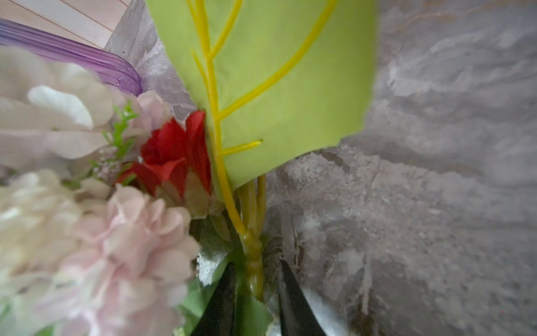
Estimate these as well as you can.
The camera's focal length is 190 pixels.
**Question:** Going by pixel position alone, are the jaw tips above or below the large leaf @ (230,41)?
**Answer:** below

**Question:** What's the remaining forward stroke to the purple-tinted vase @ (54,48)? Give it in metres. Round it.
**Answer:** 0.16 m

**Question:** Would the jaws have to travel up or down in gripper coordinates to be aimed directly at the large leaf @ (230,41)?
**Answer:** up

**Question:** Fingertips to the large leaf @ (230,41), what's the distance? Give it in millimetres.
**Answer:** 95 mm

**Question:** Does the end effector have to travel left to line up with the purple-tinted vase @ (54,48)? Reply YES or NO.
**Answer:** YES

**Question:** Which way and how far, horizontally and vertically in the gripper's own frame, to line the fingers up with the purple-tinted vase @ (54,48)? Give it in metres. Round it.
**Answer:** left by 0.21 m / up by 0.10 m

